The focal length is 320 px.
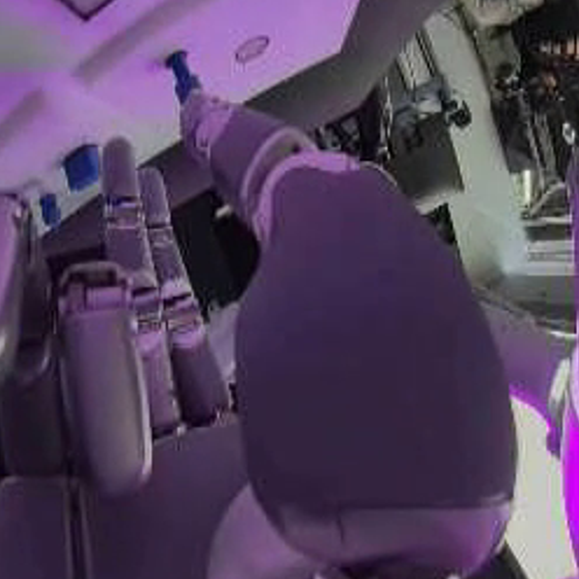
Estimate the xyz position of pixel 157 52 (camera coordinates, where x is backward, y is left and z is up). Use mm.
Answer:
(-118, 59, 87)

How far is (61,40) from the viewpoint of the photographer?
8.1cm

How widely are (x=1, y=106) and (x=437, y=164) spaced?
170.1cm

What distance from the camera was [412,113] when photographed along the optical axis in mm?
1468

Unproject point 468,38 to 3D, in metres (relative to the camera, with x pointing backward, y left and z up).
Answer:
(-2.264, -1.698, 1.732)

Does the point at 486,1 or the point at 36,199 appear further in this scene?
the point at 486,1

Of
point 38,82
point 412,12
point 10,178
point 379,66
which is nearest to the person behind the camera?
point 38,82

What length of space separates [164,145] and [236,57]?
0.115 meters

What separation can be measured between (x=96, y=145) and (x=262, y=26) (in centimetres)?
11.8

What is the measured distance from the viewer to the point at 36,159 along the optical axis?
0.137 metres

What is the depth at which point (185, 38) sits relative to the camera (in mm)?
121

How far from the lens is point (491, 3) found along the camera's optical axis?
5.621 ft

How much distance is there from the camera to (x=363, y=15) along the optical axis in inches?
8.04

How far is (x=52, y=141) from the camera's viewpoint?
0.132 m

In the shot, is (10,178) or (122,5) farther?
(10,178)

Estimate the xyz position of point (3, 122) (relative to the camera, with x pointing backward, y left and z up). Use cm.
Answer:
(-9.4, 12.7, 5.7)

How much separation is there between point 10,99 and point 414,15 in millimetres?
336

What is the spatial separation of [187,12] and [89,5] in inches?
2.26

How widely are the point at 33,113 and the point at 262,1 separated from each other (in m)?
0.121

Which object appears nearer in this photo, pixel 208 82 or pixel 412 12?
pixel 208 82

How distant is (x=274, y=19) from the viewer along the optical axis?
151 mm

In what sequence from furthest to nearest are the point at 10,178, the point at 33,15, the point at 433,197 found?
the point at 433,197
the point at 10,178
the point at 33,15

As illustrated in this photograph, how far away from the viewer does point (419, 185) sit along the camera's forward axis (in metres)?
1.507
